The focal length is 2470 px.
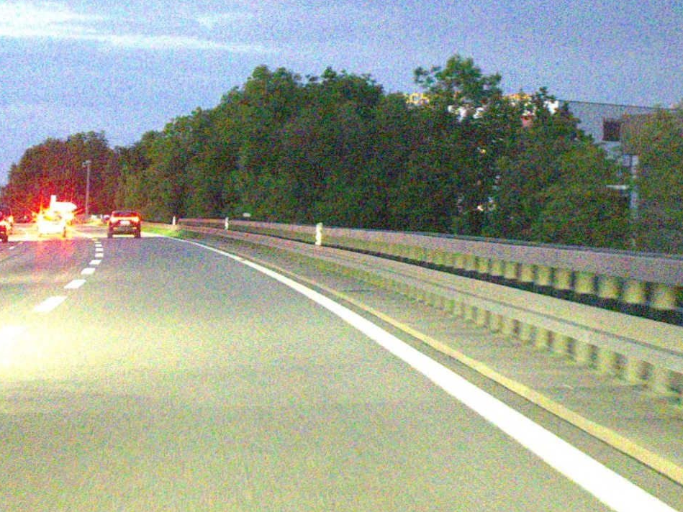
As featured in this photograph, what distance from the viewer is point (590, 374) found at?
2075cm

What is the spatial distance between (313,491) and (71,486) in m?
1.35

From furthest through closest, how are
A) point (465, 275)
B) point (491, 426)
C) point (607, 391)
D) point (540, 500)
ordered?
point (465, 275) > point (607, 391) > point (491, 426) > point (540, 500)

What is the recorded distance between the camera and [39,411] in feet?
59.0

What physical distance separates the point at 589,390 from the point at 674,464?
4.36 m

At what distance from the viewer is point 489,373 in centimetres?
2208

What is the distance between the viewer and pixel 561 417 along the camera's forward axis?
17296 millimetres

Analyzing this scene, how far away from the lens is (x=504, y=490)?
13.1 meters

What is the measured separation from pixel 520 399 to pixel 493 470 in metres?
4.92

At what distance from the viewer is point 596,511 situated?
1216cm

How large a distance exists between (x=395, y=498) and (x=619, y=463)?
6.79 ft

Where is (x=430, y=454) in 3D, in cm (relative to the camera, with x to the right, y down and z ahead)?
(54, 119, 1494)

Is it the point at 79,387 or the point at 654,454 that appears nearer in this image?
the point at 654,454

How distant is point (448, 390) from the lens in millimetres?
19812

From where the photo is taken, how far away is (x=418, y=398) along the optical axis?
19200mm

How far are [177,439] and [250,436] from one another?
20.0 inches

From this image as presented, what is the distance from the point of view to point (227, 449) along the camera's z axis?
49.9 feet

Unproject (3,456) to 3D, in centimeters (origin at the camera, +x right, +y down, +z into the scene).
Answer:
(-203, 120, 1474)

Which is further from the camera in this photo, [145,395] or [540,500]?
[145,395]

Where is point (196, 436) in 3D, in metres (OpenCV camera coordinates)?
(-0.94, 1.17, 16.08)

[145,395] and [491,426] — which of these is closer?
[491,426]

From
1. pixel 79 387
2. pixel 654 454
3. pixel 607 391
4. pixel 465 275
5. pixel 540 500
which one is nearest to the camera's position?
pixel 540 500

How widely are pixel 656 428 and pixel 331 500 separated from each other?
3726 millimetres
